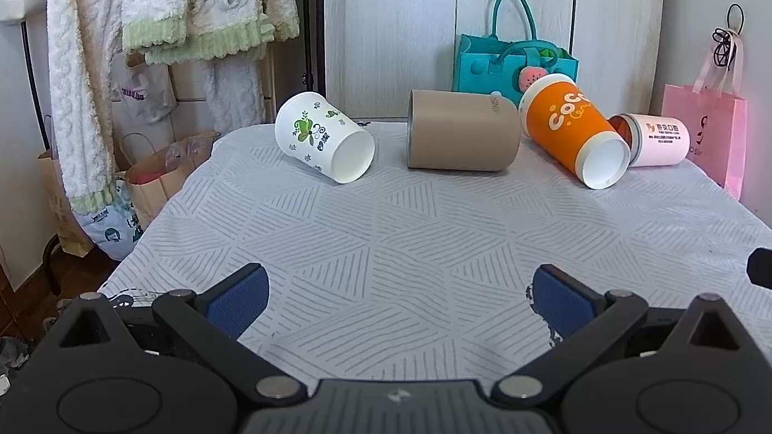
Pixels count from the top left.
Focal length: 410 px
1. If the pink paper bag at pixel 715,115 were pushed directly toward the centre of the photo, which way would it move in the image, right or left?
left
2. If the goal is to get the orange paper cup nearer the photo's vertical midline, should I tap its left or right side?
right
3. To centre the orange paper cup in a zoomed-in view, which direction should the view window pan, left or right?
right
